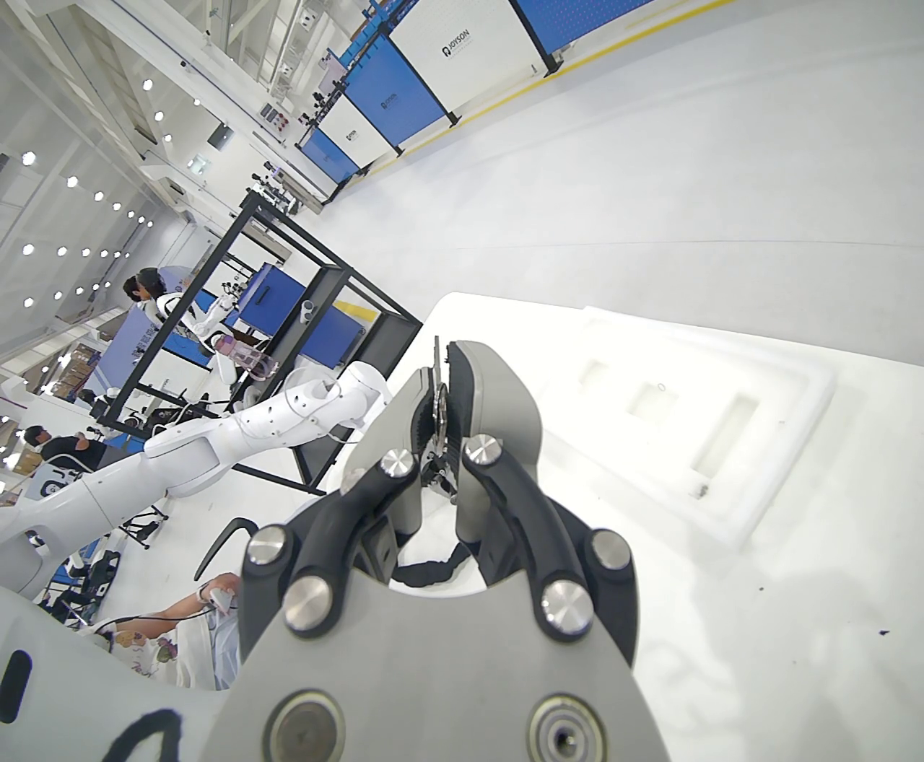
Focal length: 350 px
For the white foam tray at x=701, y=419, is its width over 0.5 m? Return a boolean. False
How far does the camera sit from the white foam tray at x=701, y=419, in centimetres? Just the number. 38.7
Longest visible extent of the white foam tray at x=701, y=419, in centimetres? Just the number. 30.3
